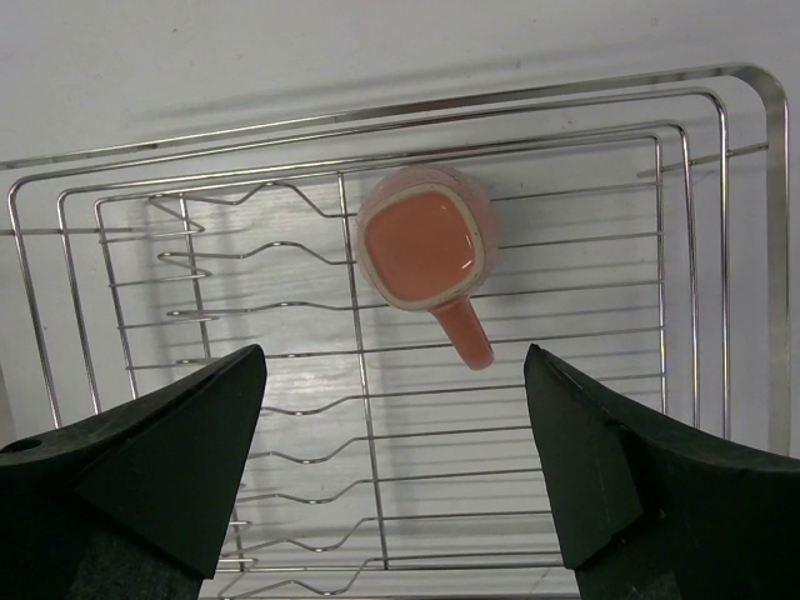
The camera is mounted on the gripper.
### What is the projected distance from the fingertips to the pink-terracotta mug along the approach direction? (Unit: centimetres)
7.1 cm

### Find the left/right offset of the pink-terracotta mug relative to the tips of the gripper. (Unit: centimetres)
1.3 cm right

